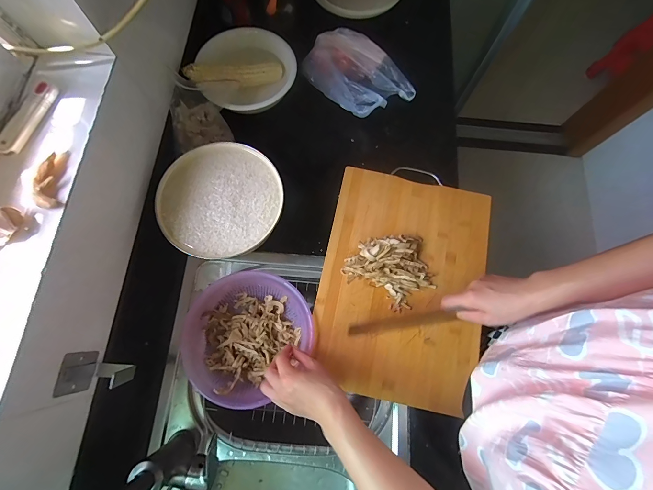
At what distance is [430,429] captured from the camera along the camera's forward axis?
51.2 centimetres

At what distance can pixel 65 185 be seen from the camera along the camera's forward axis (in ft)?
1.216

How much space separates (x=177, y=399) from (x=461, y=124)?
163.1cm

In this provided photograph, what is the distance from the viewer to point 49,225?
14.13 inches

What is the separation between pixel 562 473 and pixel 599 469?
0.027 meters

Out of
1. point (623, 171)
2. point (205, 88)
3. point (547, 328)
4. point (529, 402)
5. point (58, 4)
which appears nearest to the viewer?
point (529, 402)

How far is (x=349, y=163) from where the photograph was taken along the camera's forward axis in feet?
2.122

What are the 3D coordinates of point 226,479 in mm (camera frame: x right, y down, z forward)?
(-202, 475, 638)

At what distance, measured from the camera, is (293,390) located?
41.2 cm

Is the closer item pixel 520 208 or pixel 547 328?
pixel 547 328

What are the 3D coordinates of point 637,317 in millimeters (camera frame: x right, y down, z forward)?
(247, 57, 251)

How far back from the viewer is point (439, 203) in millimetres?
591

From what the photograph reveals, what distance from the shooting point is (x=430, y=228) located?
58.5 centimetres

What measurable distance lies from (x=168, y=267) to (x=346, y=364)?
17.23 inches

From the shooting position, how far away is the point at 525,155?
1.508 meters

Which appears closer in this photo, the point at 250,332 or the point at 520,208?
the point at 250,332

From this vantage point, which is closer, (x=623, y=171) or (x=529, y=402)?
(x=529, y=402)

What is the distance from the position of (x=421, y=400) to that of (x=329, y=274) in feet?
0.821

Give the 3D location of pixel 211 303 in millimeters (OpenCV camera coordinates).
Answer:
(-204, 104, 561)

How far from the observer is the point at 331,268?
56.5 centimetres

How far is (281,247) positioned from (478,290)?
335 millimetres

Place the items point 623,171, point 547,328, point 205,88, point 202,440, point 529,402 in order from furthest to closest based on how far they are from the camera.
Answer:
point 623,171
point 205,88
point 202,440
point 547,328
point 529,402

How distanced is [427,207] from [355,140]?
204 millimetres
